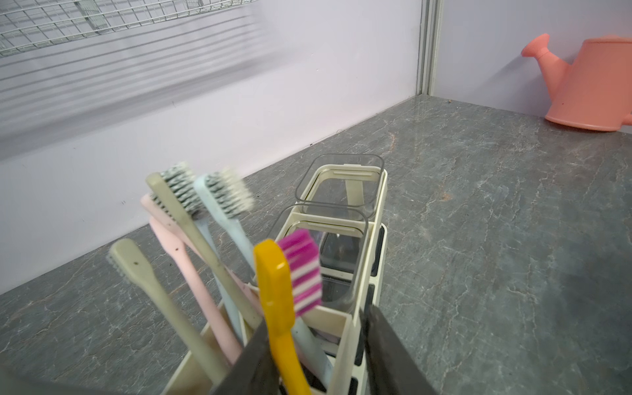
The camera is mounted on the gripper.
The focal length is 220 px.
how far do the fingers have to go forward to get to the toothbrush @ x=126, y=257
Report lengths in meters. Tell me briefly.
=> The gripper's remaining advance to be level with the toothbrush @ x=126, y=257 is 0.022m.
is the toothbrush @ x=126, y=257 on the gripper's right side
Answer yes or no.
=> No.
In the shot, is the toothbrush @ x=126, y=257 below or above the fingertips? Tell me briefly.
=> The toothbrush @ x=126, y=257 appears above the fingertips in the shot.
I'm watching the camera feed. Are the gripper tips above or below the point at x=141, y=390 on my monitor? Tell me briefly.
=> The gripper tips appear above the point at x=141, y=390 in the image.
